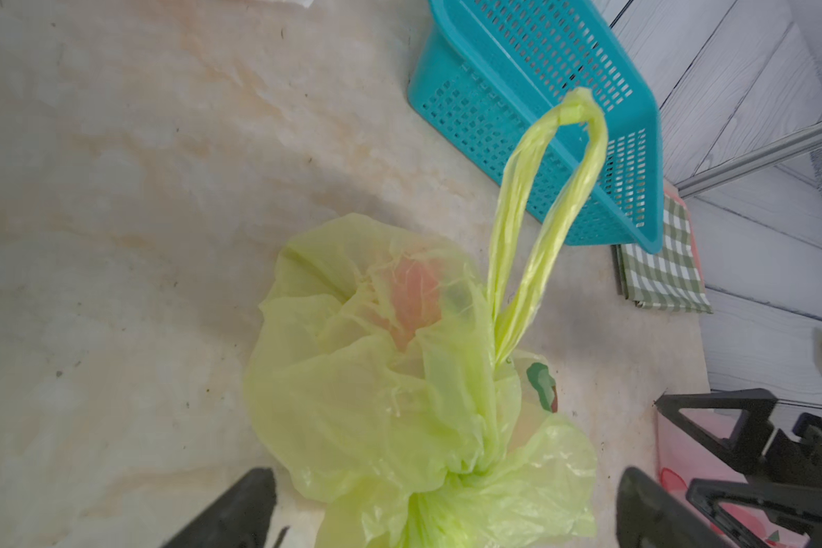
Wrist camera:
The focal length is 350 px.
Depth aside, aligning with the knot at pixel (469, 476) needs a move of 1.4cm right and 3.9cm down.
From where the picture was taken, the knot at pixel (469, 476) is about 13.7cm away.
